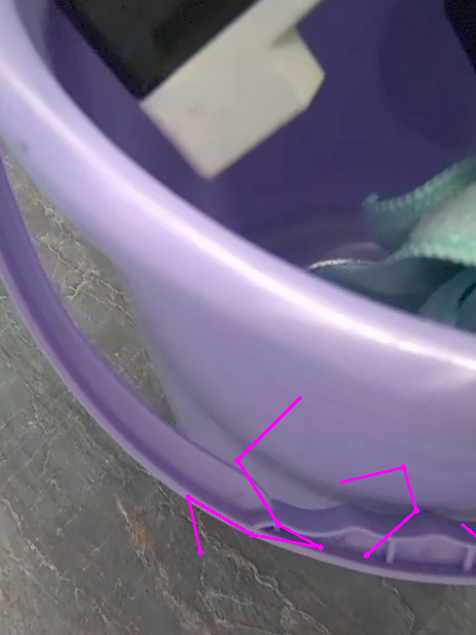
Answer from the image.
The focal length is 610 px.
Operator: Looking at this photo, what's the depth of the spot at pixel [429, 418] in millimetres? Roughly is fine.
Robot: about 76mm
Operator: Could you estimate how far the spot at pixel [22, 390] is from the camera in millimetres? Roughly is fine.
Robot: about 358mm
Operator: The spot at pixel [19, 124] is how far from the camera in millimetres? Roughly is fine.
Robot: about 85mm
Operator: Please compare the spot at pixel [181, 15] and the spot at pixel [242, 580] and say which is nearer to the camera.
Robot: the spot at pixel [181, 15]
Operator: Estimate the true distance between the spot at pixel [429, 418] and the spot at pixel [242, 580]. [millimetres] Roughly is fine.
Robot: about 233mm
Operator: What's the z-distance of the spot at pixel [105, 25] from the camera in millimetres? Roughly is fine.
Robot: about 110mm
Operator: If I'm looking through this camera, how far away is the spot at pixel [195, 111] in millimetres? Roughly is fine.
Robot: about 113mm
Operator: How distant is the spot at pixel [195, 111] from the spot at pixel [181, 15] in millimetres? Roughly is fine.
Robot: about 14mm
